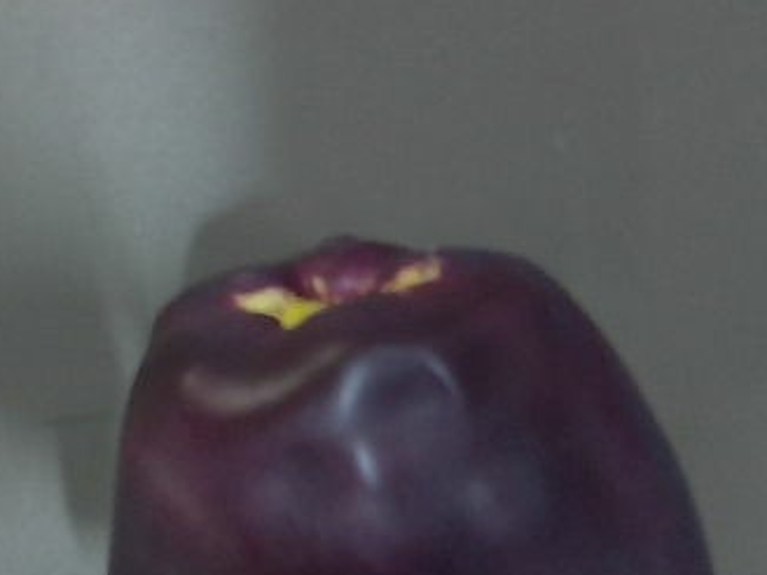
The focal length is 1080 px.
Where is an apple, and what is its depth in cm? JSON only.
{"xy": [410, 550], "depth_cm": 13.1}
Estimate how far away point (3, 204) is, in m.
0.161
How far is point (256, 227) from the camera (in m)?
0.160
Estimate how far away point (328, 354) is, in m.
0.137
